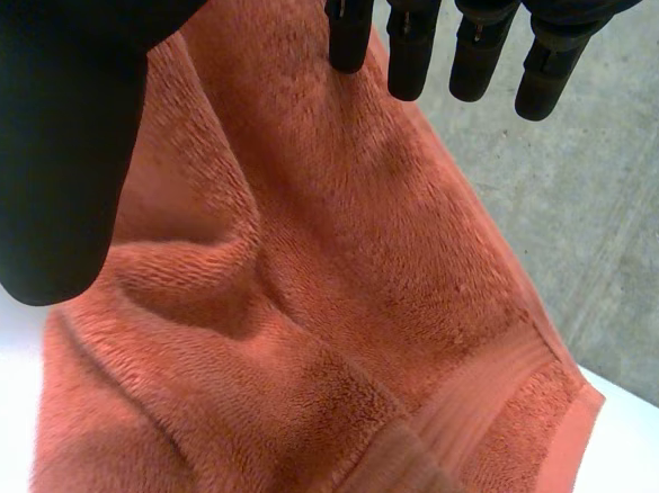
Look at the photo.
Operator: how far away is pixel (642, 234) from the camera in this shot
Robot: 0.434 meters
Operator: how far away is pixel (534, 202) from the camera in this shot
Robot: 0.506 meters
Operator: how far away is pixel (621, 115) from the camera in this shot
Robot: 0.452 meters
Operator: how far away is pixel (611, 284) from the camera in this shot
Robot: 0.449 meters
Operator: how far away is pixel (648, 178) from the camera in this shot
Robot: 0.433 meters
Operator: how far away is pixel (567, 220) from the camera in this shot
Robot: 0.482 meters
